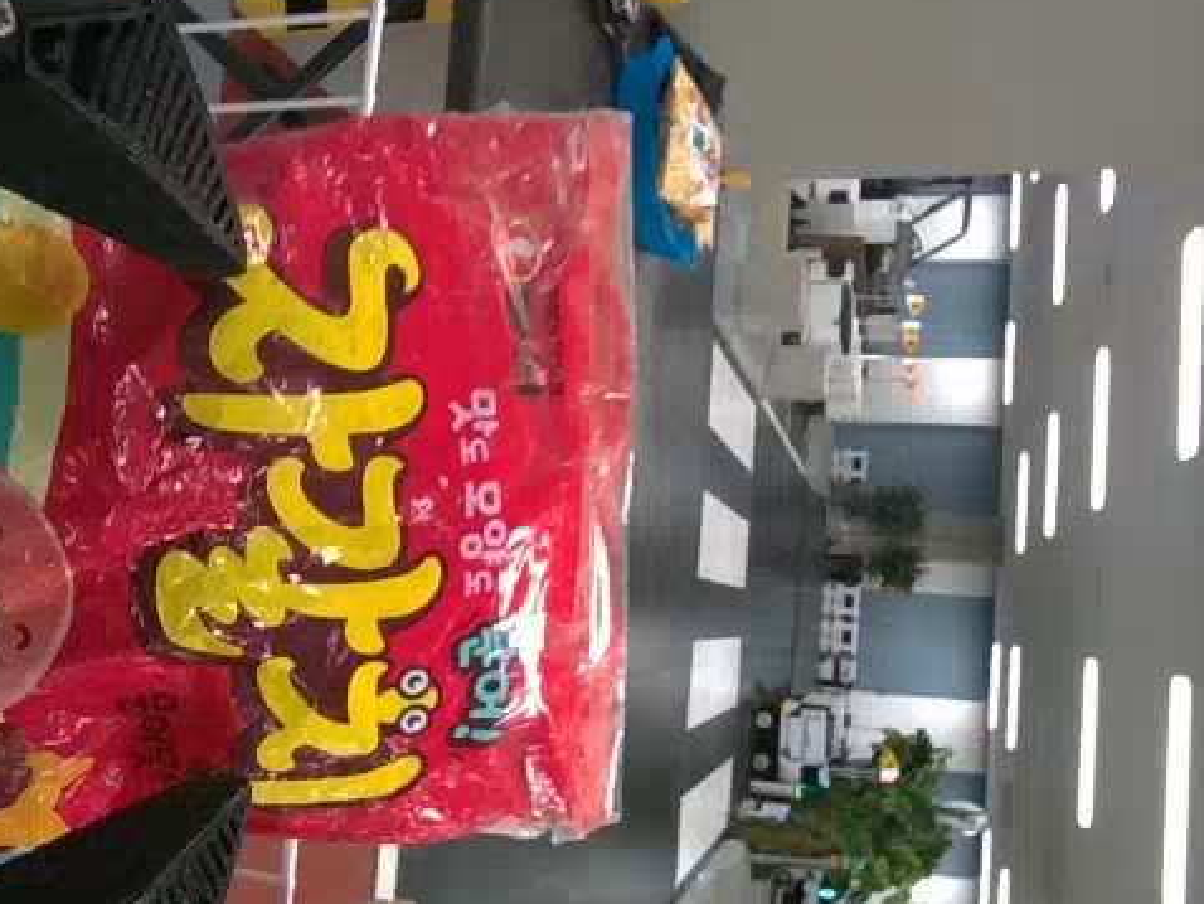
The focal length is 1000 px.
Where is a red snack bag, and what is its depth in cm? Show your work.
Location: (341, 464)
Opposite edges: (311, 833), (336, 126)
Span in the image = √((336 - 311)² + (833 - 126)²) = 707 px
Actual span ≈ 14.4 cm
Distance = focal length × actual span / span in the image = 1000 × 14.4 / 707 = 20.4 cm
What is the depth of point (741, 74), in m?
1.823
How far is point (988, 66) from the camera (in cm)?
171.9
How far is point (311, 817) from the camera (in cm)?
20.2
